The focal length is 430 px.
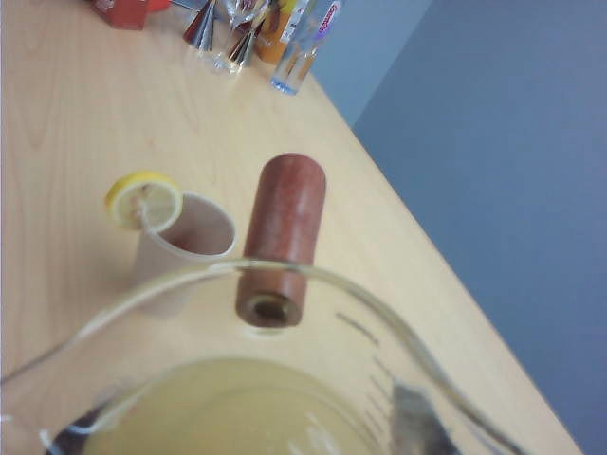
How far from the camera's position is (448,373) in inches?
20.36

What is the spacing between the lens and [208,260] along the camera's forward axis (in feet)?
1.098

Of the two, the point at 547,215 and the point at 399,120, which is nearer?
the point at 547,215

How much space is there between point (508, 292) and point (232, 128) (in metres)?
1.433

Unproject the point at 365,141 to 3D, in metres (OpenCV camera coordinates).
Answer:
(0.343, -0.511, 2.607)

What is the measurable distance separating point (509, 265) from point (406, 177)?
0.740m

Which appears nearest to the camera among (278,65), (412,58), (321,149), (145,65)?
(145,65)

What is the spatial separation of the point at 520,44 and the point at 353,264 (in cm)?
165.2

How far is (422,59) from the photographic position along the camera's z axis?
2267 mm

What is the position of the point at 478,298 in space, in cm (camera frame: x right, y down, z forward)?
(71.6, 30.4, 182.8)

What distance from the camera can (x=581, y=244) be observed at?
1.506m

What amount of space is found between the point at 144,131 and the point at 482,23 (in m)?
1.887

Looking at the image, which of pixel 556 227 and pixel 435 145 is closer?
pixel 556 227

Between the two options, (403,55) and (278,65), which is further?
(403,55)

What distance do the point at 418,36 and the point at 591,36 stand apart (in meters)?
0.933

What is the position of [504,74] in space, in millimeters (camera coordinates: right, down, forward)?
(823, -641, 1830)

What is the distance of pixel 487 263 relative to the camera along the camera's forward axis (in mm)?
1808

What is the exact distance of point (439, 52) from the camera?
7.099 feet

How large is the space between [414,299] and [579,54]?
147.8 centimetres

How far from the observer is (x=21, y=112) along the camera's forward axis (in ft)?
1.592

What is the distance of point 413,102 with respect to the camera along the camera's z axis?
7.504ft

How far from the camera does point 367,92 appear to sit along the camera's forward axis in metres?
2.560

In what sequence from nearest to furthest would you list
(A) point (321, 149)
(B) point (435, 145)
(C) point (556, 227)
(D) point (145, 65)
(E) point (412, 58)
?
(D) point (145, 65) → (A) point (321, 149) → (C) point (556, 227) → (B) point (435, 145) → (E) point (412, 58)
